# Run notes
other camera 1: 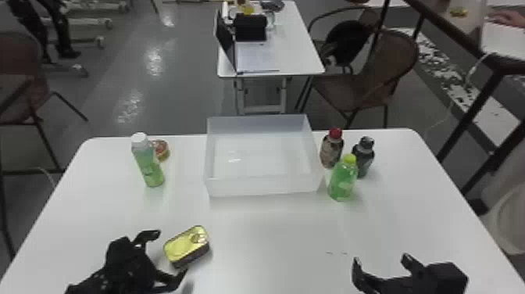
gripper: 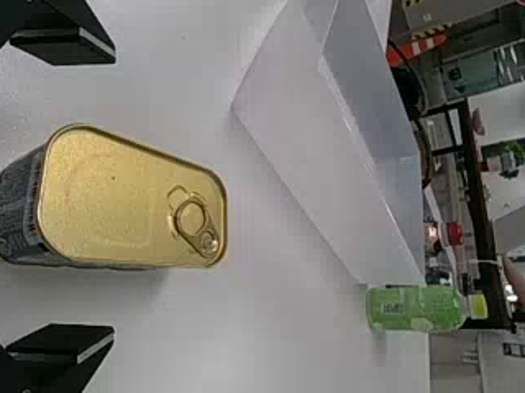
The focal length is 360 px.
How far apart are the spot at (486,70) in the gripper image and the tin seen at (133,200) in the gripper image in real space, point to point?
Around 9727 millimeters
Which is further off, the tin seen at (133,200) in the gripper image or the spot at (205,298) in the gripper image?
The spot at (205,298) in the gripper image
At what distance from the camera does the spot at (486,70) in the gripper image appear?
Around 7815 millimeters
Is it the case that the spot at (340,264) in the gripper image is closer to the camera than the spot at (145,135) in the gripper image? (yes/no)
No
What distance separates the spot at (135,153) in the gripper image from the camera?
Around 166 millimeters
